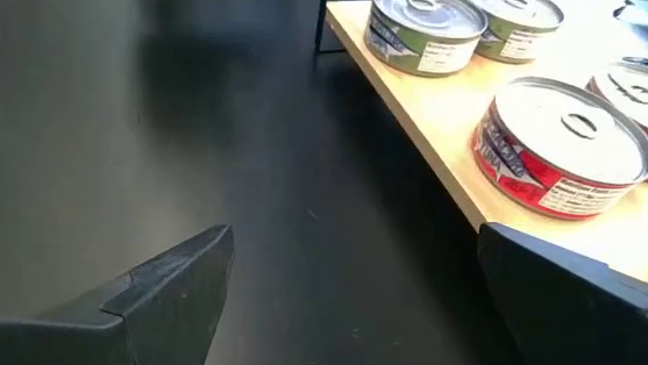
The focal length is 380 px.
Measured from the camera, the spot at pixel 340,256 is 21.5 cm away.
Along the camera's viewing axis, the spot at pixel 588,353 is 6.9 cm out.
The spot at pixel 350,271 has a depth from the camera of 21.0 cm.
The depth of the spot at pixel 291,305 is 19.3 cm.
The camera sees the spot at pixel 425,147 at a depth of 22.8 cm.
As the crow flies, the spot at pixel 291,305 to the spot at pixel 183,316 is 12.2 cm.
